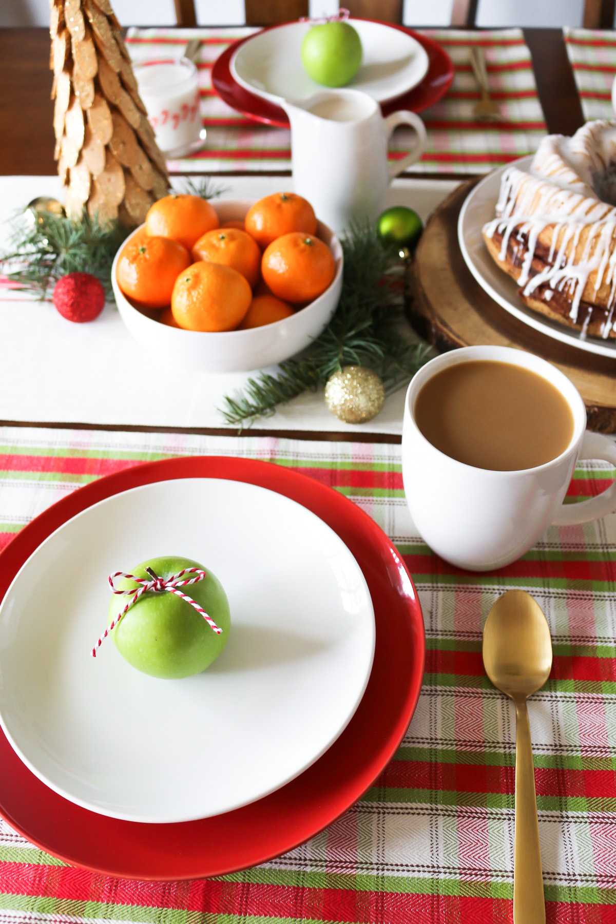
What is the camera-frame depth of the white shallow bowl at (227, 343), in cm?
74.1
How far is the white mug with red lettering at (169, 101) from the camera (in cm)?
110.9
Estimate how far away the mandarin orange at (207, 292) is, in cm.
70.7
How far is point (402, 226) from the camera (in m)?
0.908
